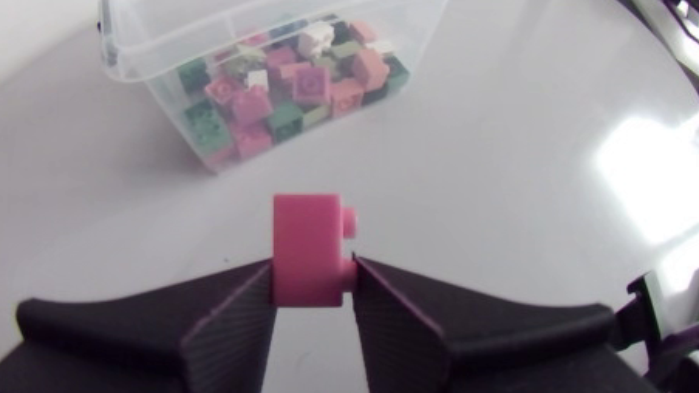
how far apart the spot at pixel (331, 42) and the spot at pixel (392, 59)
I need it in cm.
~8.9 cm

Tell me the distance between the spot at pixel (542, 71) and the spot at pixel (314, 62). I need it in cm.
~36.1 cm

What's the z-distance of the spot at pixel (331, 42) from the camera (cm)?
~23.4 cm

Am I right that the spot at pixel (572, 42) is closer to the camera than the spot at pixel (422, 130), or not?
nope

How far does the spot at pixel (314, 62) lie from the point of view of this shot (cm)?
~24.6 cm

So how far is the spot at pixel (572, 42) from the spot at pixel (422, 130) (cm)?
~39.2 cm

